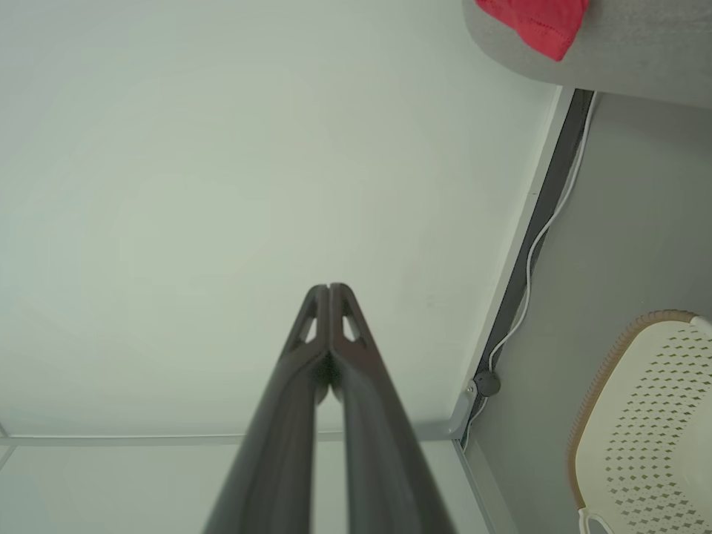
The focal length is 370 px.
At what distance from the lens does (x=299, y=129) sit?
1.871ft

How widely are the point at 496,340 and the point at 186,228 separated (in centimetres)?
68.5

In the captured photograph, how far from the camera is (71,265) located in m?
0.607

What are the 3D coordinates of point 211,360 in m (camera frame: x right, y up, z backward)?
(-0.312, -0.203, -0.767)

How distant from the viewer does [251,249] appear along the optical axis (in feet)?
2.157

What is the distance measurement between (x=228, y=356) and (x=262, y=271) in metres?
0.227

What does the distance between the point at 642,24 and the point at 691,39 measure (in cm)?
2.9

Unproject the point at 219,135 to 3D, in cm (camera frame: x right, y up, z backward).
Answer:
(-21.2, 20.6, -55.1)

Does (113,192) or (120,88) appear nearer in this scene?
(120,88)

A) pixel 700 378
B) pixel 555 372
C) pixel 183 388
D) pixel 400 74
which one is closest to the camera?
pixel 700 378

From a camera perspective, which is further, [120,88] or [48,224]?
[48,224]

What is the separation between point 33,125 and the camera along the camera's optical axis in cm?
48.9

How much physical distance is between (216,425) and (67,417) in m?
0.348

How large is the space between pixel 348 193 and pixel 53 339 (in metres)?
0.657

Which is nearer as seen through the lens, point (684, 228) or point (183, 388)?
point (684, 228)

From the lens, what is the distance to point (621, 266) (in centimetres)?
57.1

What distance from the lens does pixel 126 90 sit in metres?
0.493

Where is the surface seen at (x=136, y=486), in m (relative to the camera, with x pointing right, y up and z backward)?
(-0.479, -0.484, -0.753)

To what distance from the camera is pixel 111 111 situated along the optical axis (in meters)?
0.502

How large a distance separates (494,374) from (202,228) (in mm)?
714

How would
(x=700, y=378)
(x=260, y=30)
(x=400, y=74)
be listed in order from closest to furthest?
(x=700, y=378) < (x=260, y=30) < (x=400, y=74)

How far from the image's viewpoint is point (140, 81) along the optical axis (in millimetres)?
491

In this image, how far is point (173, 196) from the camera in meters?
0.582
